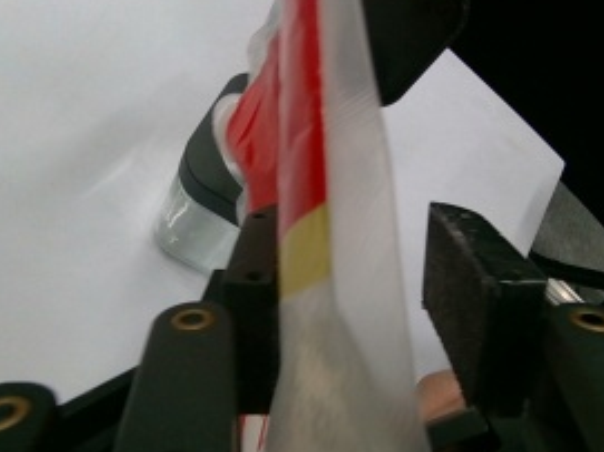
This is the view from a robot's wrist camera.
Q: Identify the one closer to the camera: point (502, 110) or point (94, 384).
A: point (94, 384)
Q: camera to the jar at (192, 210) distance pls
Use meters.
A: 0.217
Q: Estimate depth: point (130, 268). Use meters.
A: 0.254
Q: how far away is point (212, 32) from the camera in this shot
Use meters.
A: 0.342
Q: From where the camera sits, does point (177, 355) lie nearer than point (108, 221)?
A: Yep.
Q: In this photo, does point (94, 428) lie less than 0.033 m from the point the shot was taken from?
A: Nope.
